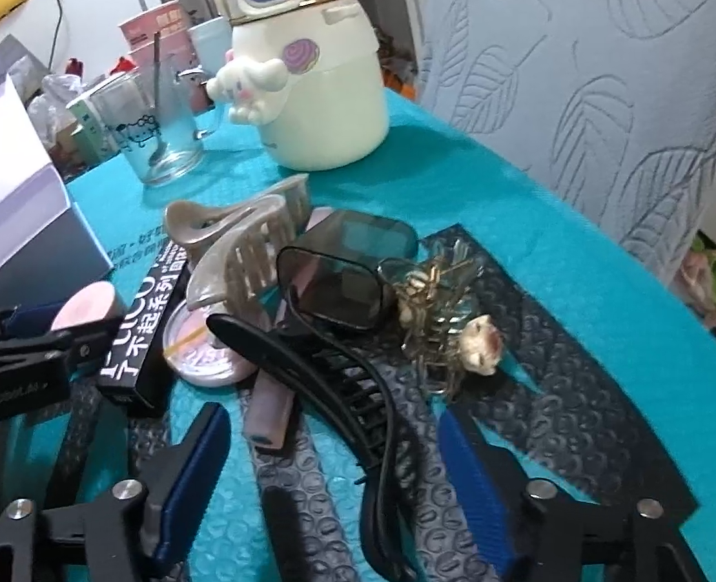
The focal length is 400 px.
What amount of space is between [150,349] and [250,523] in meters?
0.090

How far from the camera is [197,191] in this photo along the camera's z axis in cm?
29.6

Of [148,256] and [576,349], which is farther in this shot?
[148,256]

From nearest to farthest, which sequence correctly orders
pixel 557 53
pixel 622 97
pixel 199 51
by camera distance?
pixel 622 97 → pixel 557 53 → pixel 199 51

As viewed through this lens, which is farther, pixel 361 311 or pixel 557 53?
pixel 557 53

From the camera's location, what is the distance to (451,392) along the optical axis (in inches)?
5.24

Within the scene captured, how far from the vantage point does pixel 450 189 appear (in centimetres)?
22.5

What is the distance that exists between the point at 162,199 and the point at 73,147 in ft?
0.958

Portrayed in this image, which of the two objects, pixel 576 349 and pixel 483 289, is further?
pixel 483 289

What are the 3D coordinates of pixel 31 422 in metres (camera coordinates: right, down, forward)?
(-0.184, 0.073, 0.159)

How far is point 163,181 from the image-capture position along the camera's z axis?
1.069 feet

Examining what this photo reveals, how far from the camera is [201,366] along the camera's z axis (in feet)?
0.511

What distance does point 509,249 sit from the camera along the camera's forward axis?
18.1 cm

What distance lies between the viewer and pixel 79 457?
14.1 centimetres

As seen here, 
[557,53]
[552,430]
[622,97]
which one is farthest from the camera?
[557,53]

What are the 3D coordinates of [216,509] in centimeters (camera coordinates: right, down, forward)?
(-5.0, 7.8, 12.0)

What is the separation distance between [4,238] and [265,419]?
1.386ft

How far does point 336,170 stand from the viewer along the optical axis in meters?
0.268

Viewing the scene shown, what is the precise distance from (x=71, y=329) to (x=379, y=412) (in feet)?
0.485

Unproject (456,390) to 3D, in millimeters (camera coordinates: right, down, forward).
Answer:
(35, 35, 135)

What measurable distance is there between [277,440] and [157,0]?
117.6 cm

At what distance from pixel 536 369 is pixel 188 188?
0.294m

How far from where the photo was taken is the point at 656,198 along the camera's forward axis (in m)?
0.207
